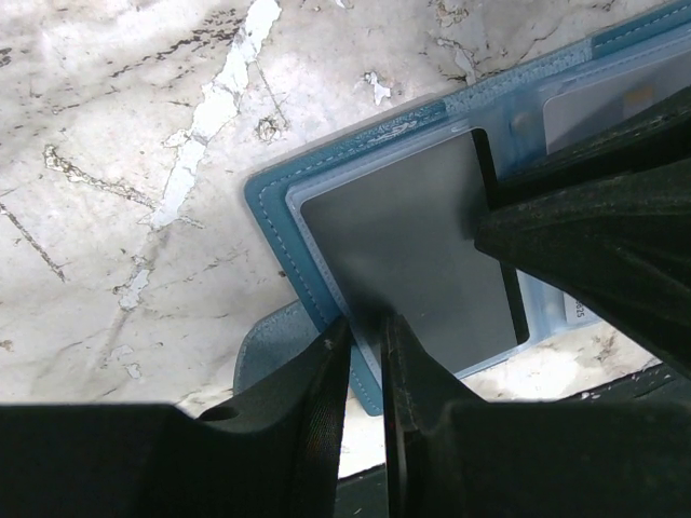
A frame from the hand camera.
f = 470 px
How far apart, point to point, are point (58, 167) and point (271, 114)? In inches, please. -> Looks like 2.0 in.
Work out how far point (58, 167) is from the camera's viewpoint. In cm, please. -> 11.7 cm or so.
